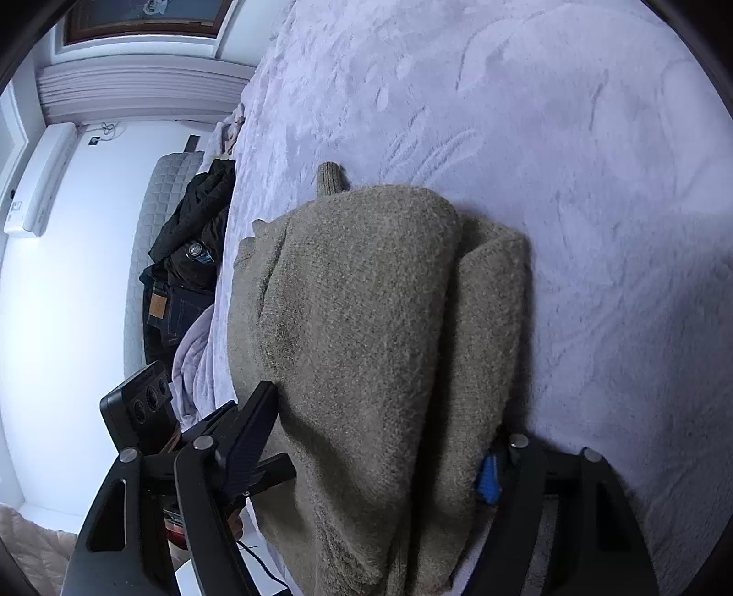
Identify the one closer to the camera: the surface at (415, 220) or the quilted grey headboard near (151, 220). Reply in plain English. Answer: The surface at (415, 220), by the look of it.
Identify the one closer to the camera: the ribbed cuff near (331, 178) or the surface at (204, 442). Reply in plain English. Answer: The surface at (204, 442), by the look of it.
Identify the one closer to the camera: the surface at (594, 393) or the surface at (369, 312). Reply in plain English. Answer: The surface at (594, 393), by the look of it.
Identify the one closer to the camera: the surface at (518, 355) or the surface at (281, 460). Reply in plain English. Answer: The surface at (518, 355), by the look of it.
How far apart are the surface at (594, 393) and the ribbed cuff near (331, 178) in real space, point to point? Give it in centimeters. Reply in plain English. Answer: Around 16.4 cm.
